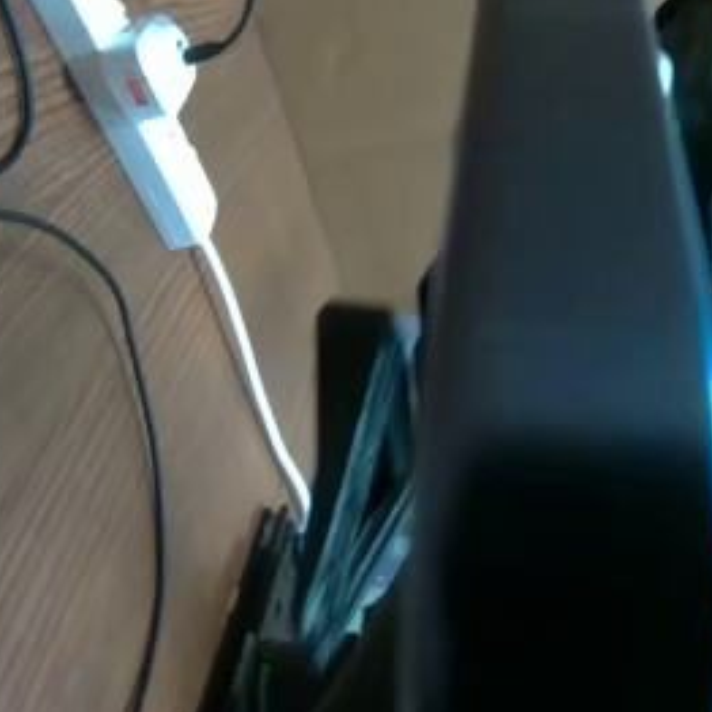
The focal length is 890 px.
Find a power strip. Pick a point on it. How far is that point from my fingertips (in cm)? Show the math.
Where the fingertips would meet: pixel (474, 577), depth ~ 9.5 cm
Power strip: pixel (134, 74), depth ~ 51.7 cm
Ahead = object depth - fingertip depth = 51.7 - 9.5 = 42.2 cm
Right of the fingertips ~ -20.4 cm
Down from the fingertips ~ -14.5 cm
Distance = sqrt(ahead**2 + right**2 + down**2) = sqrt(42.2**2 + (-20.4)**2 + (-14.5)**2) = 49.1 cm
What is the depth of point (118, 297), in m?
0.527
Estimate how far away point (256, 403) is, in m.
0.702
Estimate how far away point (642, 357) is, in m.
0.049
